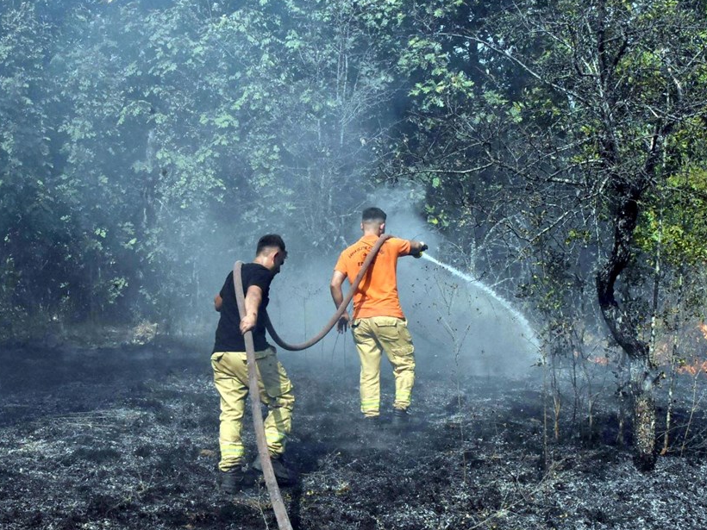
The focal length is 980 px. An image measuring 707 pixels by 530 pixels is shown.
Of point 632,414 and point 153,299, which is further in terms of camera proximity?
point 153,299

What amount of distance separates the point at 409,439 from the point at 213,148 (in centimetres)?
777

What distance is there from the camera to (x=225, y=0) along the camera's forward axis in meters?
15.3

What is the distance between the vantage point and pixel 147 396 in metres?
9.93

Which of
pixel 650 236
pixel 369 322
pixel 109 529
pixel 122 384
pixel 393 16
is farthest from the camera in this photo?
pixel 393 16

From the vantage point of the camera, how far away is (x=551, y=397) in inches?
381

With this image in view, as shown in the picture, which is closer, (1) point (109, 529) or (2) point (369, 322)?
(1) point (109, 529)

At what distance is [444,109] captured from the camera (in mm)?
14346

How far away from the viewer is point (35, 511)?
6.17 metres

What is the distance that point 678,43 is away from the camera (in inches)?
273

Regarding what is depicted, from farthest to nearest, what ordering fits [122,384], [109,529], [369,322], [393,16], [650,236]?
1. [393,16]
2. [122,384]
3. [369,322]
4. [650,236]
5. [109,529]

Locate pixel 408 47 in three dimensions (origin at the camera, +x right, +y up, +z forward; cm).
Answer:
(81, 320, 1447)

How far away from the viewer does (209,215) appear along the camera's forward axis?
15162mm

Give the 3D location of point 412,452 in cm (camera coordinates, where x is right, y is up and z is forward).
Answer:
(46, -145, 765)

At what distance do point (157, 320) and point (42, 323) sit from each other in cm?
185

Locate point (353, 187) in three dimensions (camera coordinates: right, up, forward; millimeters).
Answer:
(-6, 1175, 14902)

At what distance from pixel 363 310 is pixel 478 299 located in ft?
21.9

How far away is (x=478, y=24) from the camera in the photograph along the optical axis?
46.7ft

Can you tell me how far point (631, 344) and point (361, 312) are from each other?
2475mm

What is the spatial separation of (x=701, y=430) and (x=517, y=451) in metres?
1.63

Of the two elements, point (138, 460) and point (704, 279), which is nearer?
point (138, 460)

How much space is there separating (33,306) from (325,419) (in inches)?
267

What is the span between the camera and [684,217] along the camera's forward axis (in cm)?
752
